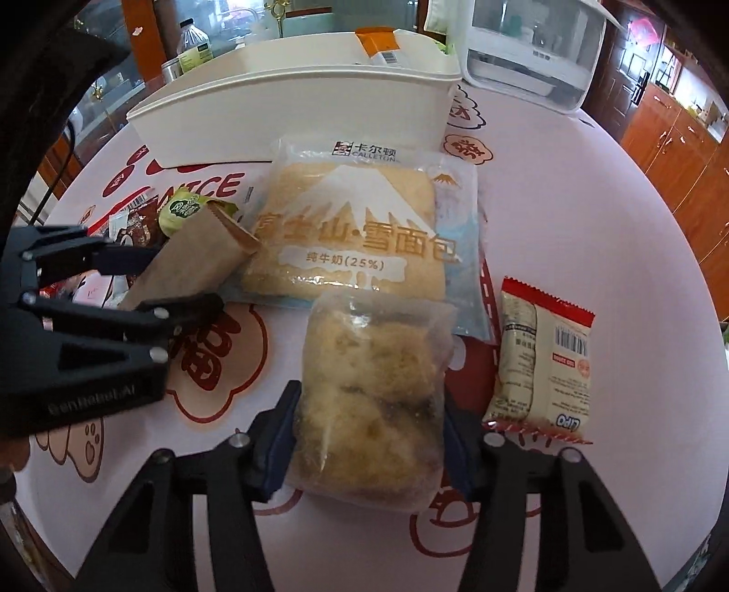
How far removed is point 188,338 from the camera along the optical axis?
0.450 ft

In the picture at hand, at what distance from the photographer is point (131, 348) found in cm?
6.8

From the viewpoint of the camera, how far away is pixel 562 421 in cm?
10.0

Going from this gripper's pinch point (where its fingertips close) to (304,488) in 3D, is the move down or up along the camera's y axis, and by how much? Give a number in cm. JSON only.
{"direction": "down", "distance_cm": 3.4}

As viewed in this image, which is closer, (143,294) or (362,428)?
(362,428)

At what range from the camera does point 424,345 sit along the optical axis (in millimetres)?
102

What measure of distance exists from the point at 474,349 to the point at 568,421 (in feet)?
0.21

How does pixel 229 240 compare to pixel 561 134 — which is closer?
pixel 229 240

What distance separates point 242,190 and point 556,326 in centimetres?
23.6

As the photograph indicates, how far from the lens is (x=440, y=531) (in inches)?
3.76

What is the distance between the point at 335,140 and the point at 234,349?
15.6cm

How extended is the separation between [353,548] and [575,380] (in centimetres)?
13.6

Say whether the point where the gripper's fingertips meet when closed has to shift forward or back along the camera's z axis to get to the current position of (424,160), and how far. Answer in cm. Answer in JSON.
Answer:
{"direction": "forward", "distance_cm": 2.6}

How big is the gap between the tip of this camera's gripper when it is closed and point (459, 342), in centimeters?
5.1

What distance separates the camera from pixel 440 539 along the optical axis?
0.306 ft

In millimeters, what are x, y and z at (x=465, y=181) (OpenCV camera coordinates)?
(67, -88, 163)

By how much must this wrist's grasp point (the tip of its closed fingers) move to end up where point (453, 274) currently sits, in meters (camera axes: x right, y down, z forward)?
(0.042, -0.055, 0.001)

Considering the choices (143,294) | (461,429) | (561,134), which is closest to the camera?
(461,429)

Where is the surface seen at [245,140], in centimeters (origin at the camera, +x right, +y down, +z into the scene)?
(-9.9, -14.3, 18.1)

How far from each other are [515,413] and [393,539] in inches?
3.13

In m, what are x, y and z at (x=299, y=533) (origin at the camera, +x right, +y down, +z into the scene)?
(-0.030, 0.101, 0.096)

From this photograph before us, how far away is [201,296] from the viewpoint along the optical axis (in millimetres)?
124

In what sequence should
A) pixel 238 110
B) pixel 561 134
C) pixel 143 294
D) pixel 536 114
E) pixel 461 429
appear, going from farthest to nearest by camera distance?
pixel 536 114
pixel 561 134
pixel 238 110
pixel 143 294
pixel 461 429

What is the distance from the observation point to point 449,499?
102mm

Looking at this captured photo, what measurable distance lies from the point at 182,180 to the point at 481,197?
273mm

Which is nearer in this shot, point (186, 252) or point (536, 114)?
point (186, 252)

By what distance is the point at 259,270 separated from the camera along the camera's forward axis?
131mm
